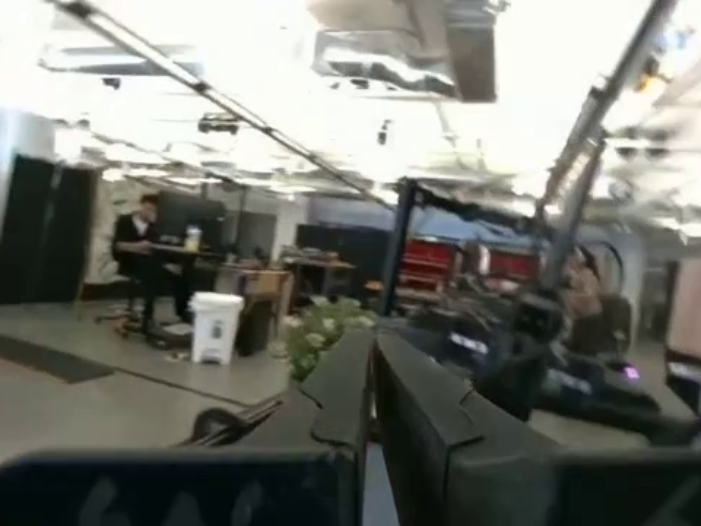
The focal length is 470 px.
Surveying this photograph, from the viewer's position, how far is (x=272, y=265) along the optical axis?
531.9 cm

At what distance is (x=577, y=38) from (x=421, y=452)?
394.3 centimetres

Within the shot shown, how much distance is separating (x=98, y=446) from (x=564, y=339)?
2.508 meters

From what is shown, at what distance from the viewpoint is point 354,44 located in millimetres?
3655

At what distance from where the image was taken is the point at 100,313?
537.2cm

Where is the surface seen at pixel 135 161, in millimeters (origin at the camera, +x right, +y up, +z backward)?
(-2444, 1150, -5244)

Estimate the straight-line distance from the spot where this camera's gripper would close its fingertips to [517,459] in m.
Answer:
0.067

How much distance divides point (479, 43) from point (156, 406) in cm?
339.9

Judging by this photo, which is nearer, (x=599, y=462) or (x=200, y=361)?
(x=599, y=462)

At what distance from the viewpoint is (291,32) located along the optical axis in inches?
141.59

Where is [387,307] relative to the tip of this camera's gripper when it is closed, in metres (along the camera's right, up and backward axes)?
(0.100, -0.108, -1.255)

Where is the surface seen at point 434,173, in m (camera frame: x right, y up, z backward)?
(0.907, 0.978, -5.224)

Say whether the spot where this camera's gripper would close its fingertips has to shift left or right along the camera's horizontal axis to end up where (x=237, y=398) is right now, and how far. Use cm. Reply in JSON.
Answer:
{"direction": "left", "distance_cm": 83.3}

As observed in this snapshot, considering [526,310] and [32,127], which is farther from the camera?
[32,127]

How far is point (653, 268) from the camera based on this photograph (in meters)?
4.549

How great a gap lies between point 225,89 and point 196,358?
99.44 inches

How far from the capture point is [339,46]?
369.5 centimetres

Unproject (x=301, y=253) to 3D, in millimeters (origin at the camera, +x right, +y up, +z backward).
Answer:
(-559, 106, -5333)

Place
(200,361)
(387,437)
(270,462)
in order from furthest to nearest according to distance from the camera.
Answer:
(200,361), (387,437), (270,462)

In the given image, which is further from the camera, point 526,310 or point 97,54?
point 97,54

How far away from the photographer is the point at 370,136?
193.18 inches

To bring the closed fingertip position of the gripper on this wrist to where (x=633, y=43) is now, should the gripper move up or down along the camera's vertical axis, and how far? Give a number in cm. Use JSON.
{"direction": "up", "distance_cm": 144.0}

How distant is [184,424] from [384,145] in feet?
11.113

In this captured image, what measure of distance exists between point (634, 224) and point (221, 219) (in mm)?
4057

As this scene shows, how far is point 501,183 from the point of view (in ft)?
16.912

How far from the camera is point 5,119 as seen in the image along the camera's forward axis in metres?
4.494

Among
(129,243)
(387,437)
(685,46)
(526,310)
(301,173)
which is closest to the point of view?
(387,437)
